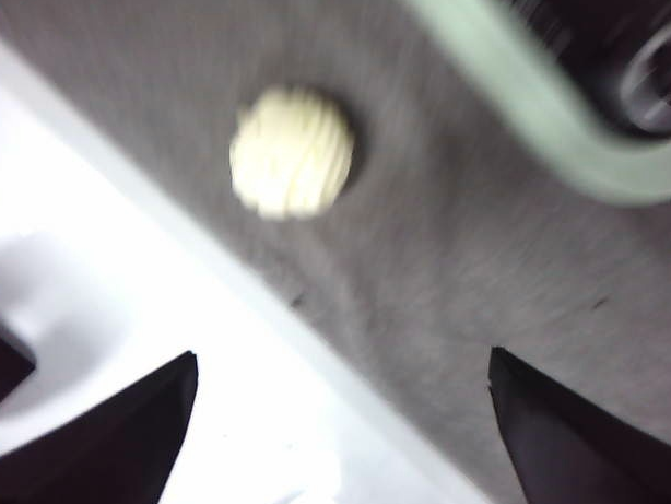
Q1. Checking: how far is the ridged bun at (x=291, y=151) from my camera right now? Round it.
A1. Roughly 21 cm from the viewpoint.

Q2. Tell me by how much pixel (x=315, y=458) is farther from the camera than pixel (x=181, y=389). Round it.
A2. Pixel (x=315, y=458) sits 18 cm further back.

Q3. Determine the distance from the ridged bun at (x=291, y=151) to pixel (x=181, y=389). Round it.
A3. The distance is about 12 cm.

